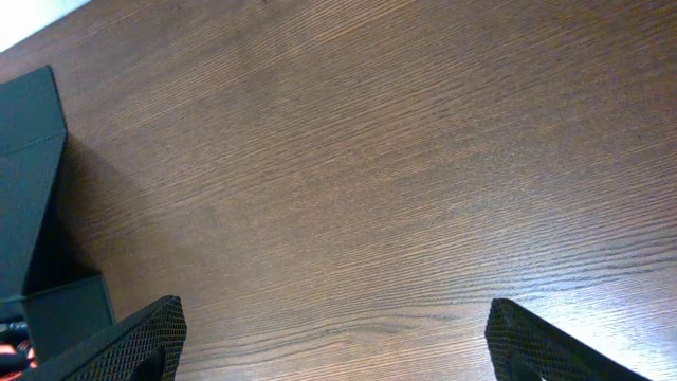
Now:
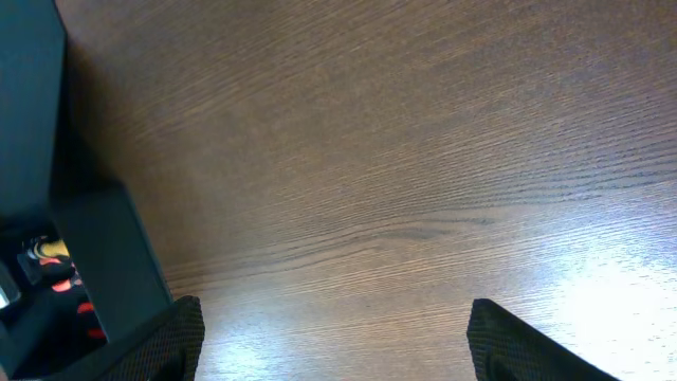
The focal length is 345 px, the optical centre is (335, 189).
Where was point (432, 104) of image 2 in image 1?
[395, 211]
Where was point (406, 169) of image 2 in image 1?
[373, 268]
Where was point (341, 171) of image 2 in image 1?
[314, 267]
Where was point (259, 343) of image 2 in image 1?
out of view
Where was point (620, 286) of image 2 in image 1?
out of view
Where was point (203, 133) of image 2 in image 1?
[186, 225]
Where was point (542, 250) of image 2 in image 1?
hidden
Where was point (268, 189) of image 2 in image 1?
[244, 281]
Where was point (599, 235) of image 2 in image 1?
hidden
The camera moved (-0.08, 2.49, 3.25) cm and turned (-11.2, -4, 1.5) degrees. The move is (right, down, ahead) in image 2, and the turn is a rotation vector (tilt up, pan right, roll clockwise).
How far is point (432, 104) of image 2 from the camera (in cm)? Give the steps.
Match in image 1: (395, 211)
Lens distortion: small
Without the rotation = (395, 211) rotated by (11.2, 4, -1.5) degrees = (420, 141)
Parallax in y = 141 - 104 = 37 px
Pixels from centre = 141 - 189 = -48 px
Depth = (focal length * move down - pixels from centre * move ahead) / parallax = (345 * 2.49 - (-48) * 3.25) / 37 = (859.05 - (-156)) / 37 = 1015.05 / 37 = 27.4 cm
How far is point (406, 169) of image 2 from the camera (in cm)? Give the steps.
Match in image 1: (373, 268)
Lens distortion: small
Without the rotation = (373, 268) rotated by (11.2, 4, -1.5) degrees = (398, 198)
Parallax in y = 198 - 169 = 29 px
Pixels from centre = 198 - 189 = 9 px
Depth = (focal length * move down - pixels from centre * move ahead) / parallax = (345 * 2.49 - 9 * 3.25) / 29 = (859.05 - 29.25) / 29 = 829.8 / 29 = 28.6 cm
